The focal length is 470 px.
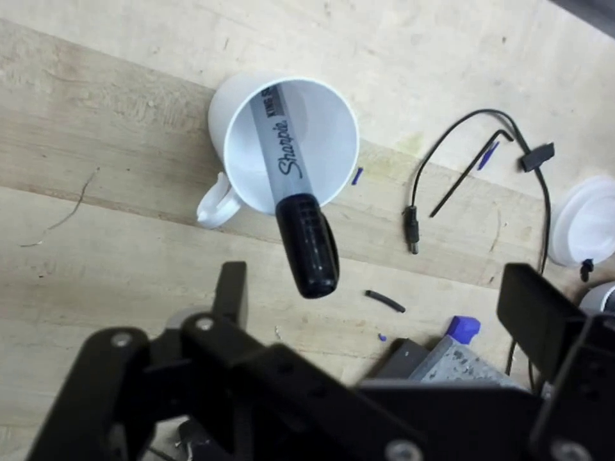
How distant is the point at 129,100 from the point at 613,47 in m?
0.370

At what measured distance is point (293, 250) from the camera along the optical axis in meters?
0.226

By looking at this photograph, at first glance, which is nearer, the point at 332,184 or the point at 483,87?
the point at 332,184

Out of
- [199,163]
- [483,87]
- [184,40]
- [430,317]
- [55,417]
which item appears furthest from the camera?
[430,317]

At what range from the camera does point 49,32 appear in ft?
0.828

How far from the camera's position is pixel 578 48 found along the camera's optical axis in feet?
1.223

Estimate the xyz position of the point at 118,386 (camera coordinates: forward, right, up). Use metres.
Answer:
(0.090, -0.037, -0.031)

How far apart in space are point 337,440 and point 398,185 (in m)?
0.310

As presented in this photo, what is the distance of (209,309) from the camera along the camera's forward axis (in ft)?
1.163

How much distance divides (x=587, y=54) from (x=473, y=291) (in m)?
0.214

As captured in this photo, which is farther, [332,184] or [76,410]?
[332,184]

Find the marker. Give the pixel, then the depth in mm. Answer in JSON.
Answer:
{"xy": [291, 172], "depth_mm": 241}

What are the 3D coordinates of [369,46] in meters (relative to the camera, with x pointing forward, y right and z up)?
(0.316, 0.041, 0.123)

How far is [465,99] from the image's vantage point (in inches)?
14.05

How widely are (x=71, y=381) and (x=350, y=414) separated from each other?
56mm

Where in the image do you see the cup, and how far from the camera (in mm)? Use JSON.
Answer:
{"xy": [339, 147], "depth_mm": 261}

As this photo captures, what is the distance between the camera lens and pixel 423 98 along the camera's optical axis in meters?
0.345

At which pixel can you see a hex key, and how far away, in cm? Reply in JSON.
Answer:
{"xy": [465, 175], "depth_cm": 38.4}

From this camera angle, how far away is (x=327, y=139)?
0.269 meters

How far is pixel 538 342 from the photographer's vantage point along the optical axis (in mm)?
139
